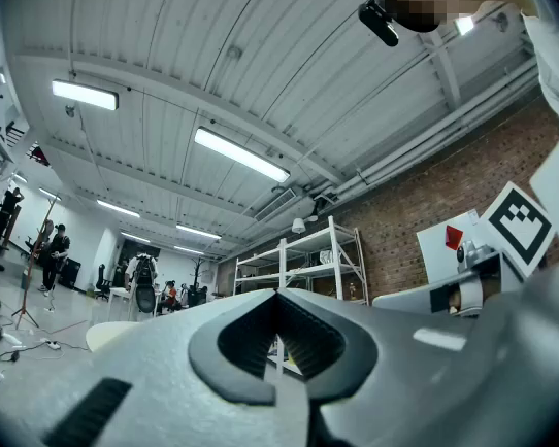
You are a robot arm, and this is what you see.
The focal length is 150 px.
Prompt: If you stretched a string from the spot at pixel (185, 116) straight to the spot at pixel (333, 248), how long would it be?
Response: 2.43 m

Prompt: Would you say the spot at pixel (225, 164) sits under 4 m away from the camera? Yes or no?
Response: yes

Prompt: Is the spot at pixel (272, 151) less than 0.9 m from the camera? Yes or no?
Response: no

